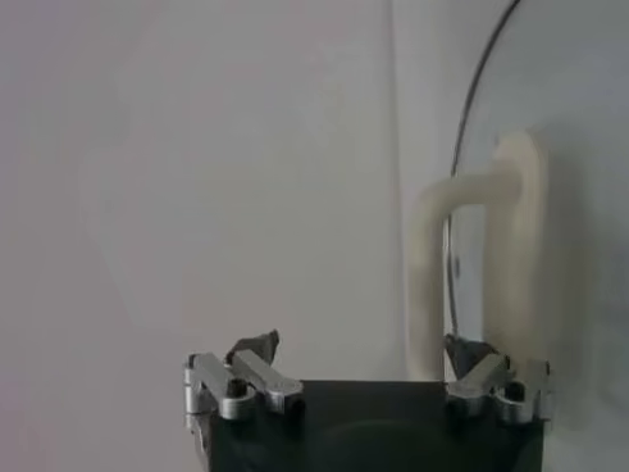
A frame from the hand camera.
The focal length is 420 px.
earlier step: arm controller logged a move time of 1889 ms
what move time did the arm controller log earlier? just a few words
1889 ms
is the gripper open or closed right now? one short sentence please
the gripper is open, with its two fingers spread apart.
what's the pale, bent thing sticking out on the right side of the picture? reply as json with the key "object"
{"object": "handle"}
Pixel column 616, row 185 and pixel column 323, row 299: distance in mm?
Estimated: 394 millimetres.
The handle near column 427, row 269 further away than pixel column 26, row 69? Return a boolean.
False
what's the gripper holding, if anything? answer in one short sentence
it isn't holding anything.
